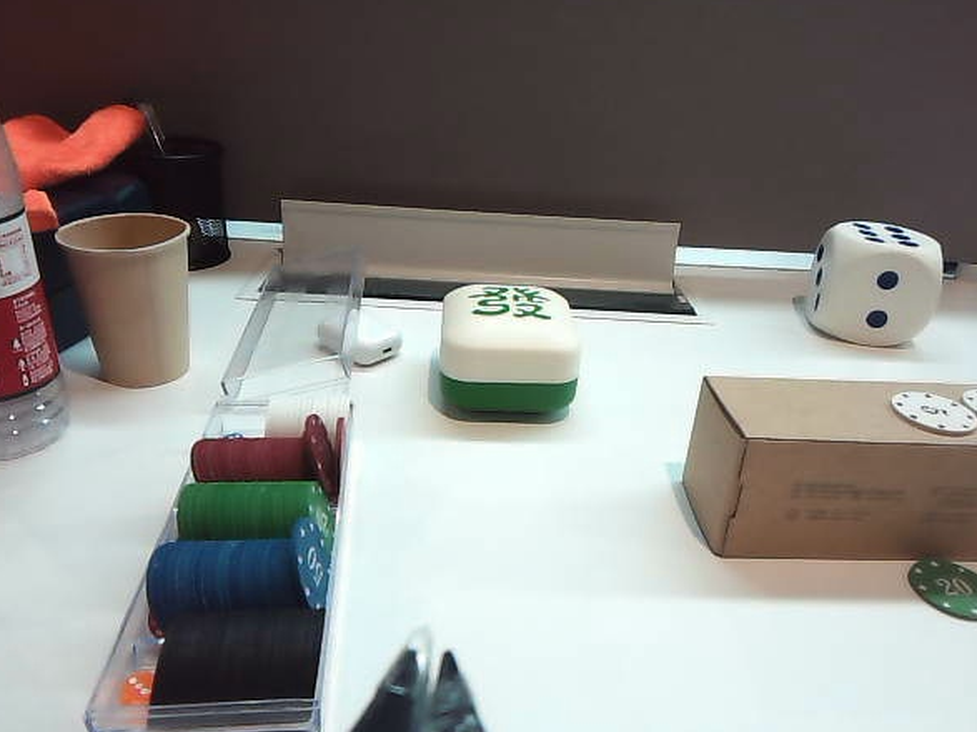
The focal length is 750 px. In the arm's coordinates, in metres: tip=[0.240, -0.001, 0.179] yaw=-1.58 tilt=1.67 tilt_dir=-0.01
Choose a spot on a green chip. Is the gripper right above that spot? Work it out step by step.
Green chip: at (944, 584)
Where the gripper would land: below the picture
Error right in the picture ~ 0.221 m
Error up in the picture ~ 0.219 m
Picture right, in the arm's axes = (cos(yaw), sin(yaw)) = (cos(-1.58), sin(-1.58)) = (-0.009, -1.000)
Picture up, in the arm's axes = (-sin(yaw), cos(yaw)) = (1.000, -0.009)
Move = error right * picture right + error up * picture up = 0.221 * (-0.009, -1.000) + 0.219 * (1.000, -0.009) = (0.217, -0.223) m
Goal = tip + move = (0.240, -0.001) + (0.217, -0.223) = (0.457, -0.224) m
Length of the move = sqrt(0.217**2 + (-0.223)**2) = 0.311 m
Lined up (within 0.02 m)? 0.311 >= 0.02, so no
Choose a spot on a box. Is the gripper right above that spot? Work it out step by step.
Box: at (801, 468)
Where the gripper would land: below the picture
Error right in the picture ~ 0.148 m
Error up in the picture ~ 0.231 m
Picture right, in the arm's axes = (cos(yaw), sin(yaw)) = (cos(-1.58), sin(-1.58)) = (-0.009, -1.000)
Picture up, in the arm's axes = (-sin(yaw), cos(yaw)) = (1.000, -0.009)
Move = error right * picture right + error up * picture up = 0.148 * (-0.009, -1.000) + 0.231 * (1.000, -0.009) = (0.230, -0.150) m
Goal = tip + move = (0.240, -0.001) + (0.230, -0.150) = (0.470, -0.151) m
Length of the move = sqrt(0.230**2 + (-0.150)**2) = 0.275 m
Lined up (within 0.02 m)? 0.275 >= 0.02, so no
